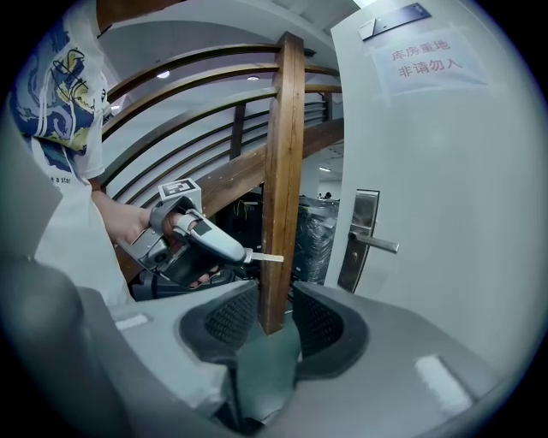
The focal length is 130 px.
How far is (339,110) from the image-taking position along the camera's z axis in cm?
235.1

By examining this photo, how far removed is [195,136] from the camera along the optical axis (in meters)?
1.410

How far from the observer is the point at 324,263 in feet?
3.668

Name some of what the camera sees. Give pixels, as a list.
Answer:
- thin white strip (263, 257)

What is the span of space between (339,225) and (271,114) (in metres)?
0.693

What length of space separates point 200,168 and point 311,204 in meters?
1.530

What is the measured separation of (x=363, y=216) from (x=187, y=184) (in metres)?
0.423

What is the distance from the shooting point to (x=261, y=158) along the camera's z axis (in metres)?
0.689

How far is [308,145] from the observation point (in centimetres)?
80.7

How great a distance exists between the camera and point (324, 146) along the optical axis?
35.15 inches

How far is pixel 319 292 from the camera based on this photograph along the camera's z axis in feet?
0.278

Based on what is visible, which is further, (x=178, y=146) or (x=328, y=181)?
(x=328, y=181)

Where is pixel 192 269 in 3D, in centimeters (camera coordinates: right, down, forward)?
(-11.5, 7.2, 15.4)

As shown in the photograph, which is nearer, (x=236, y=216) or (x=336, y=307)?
(x=336, y=307)

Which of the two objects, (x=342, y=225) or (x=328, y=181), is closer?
(x=342, y=225)

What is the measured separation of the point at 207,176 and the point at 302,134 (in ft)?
1.774

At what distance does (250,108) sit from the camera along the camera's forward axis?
64.09 inches

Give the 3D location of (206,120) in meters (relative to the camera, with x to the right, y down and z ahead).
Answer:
(-0.948, -1.364, 1.417)
